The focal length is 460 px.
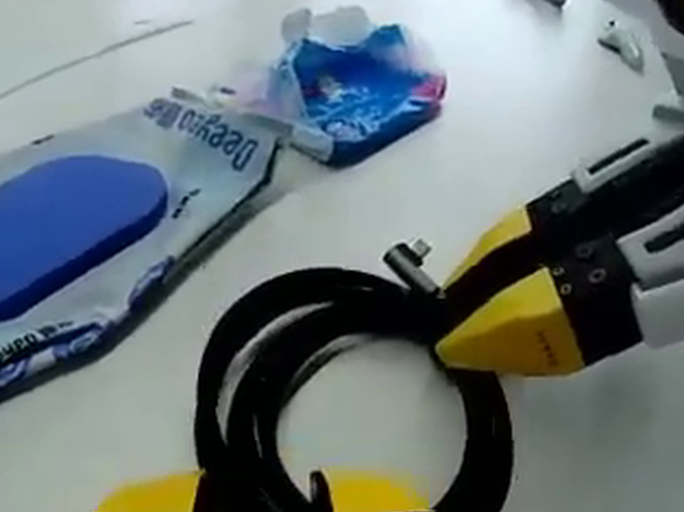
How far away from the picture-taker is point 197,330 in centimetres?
15.8

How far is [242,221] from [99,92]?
0.560 feet

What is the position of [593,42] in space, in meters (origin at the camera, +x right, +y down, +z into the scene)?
(0.434, -0.348, 0.625)

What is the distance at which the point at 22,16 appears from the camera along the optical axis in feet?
1.342

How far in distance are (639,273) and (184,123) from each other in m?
0.214

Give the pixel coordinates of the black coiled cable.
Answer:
(351, 408)

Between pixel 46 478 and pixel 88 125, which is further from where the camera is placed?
pixel 88 125

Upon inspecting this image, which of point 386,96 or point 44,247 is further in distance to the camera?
point 386,96

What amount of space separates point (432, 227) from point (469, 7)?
508 millimetres

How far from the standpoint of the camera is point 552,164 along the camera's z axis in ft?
0.937

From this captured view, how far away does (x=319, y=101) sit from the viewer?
0.843 feet

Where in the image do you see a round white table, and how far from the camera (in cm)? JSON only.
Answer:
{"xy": [530, 27], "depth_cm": 57.1}

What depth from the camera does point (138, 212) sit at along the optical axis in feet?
0.584

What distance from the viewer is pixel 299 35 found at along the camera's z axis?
0.235 metres

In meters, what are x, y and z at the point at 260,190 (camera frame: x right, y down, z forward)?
(-0.035, -0.029, 0.198)

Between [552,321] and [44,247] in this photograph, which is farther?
[44,247]

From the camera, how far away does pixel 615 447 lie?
0.494ft

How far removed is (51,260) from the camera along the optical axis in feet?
0.498

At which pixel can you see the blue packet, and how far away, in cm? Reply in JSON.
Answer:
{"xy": [360, 88], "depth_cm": 28.4}

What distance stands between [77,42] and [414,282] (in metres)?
0.375
